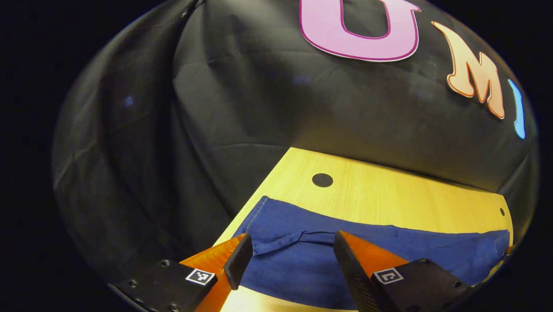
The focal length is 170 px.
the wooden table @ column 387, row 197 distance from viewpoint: 318 millimeters
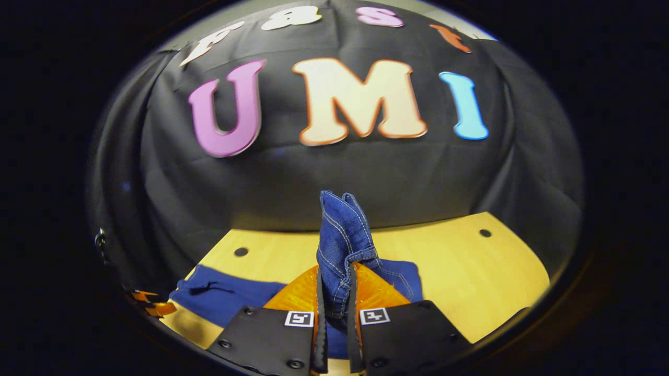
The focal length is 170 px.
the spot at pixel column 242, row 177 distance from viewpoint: 322 millimeters
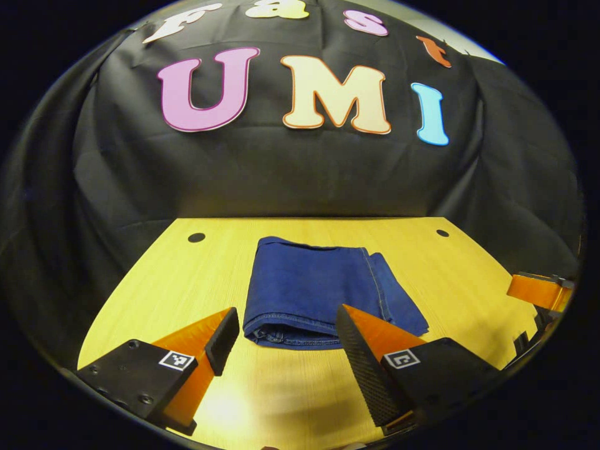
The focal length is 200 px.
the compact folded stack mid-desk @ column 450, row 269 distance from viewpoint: 400 millimeters
